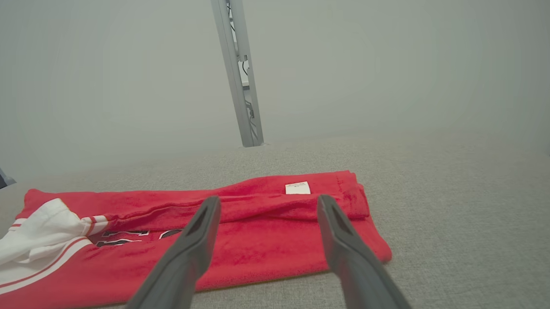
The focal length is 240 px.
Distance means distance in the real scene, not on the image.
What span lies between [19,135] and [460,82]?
1.414m

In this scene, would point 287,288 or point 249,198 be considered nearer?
point 287,288

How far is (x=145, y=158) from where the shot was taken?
818 millimetres

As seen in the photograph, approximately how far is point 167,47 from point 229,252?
0.652 metres

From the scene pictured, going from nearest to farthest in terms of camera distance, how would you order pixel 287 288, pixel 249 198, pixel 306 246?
1. pixel 287 288
2. pixel 306 246
3. pixel 249 198

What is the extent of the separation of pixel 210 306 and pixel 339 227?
14.4 cm

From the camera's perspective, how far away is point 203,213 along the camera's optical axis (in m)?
0.089

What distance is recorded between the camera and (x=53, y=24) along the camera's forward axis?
25.24 inches

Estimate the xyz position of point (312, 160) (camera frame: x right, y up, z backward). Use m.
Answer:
(0.056, -0.009, -0.365)

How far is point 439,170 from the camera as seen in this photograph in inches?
11.90

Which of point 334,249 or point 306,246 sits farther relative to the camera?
point 306,246

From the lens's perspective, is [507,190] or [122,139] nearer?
[507,190]

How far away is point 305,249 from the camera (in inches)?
7.84

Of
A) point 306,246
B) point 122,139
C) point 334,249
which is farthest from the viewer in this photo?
point 122,139

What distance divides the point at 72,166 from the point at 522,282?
1.144 meters

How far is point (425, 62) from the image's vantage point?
674mm

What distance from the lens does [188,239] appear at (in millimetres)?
75

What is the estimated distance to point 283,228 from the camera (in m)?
0.223

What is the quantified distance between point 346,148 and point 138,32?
24.78 inches

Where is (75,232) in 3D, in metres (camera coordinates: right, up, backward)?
(-0.195, -0.076, -0.217)

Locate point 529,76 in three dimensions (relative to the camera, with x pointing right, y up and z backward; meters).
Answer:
(0.695, 0.213, -0.674)

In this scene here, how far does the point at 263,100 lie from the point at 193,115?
22.3 cm

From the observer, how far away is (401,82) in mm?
699
